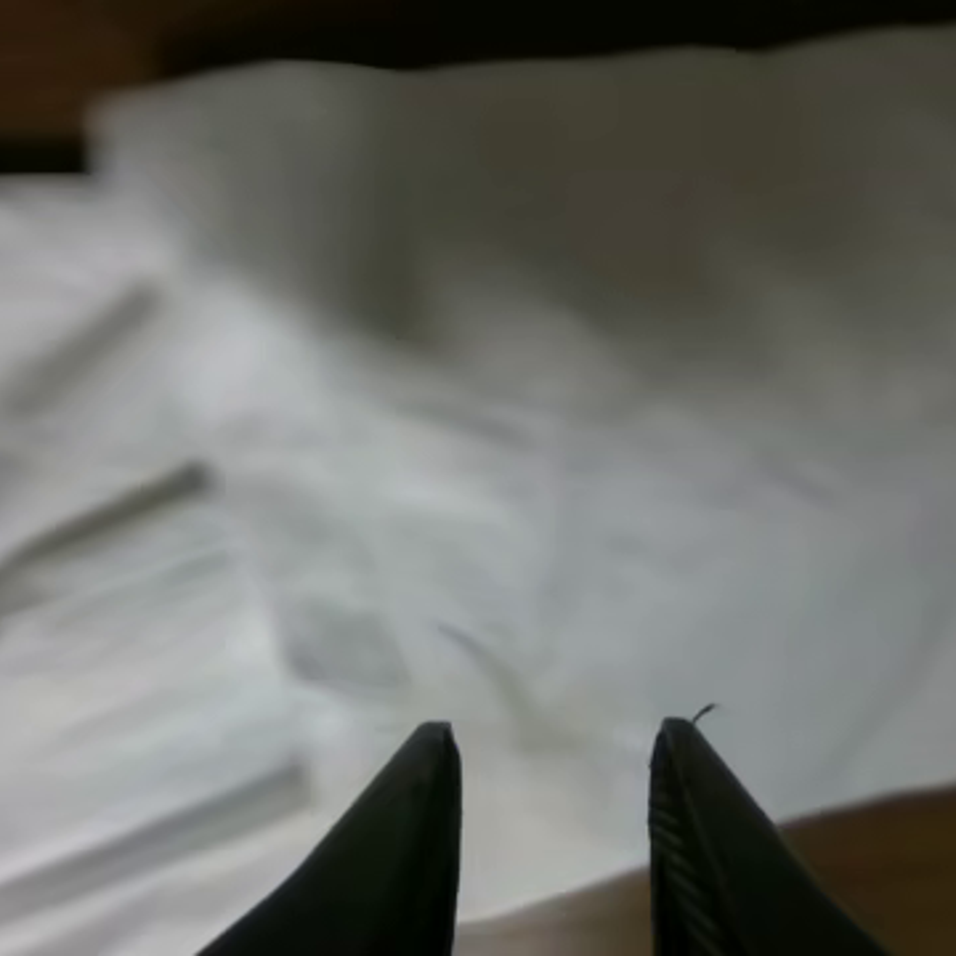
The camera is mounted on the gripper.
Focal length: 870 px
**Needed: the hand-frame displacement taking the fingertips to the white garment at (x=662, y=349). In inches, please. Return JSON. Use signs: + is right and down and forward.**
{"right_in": 0.8, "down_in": -0.8, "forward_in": 4.1}

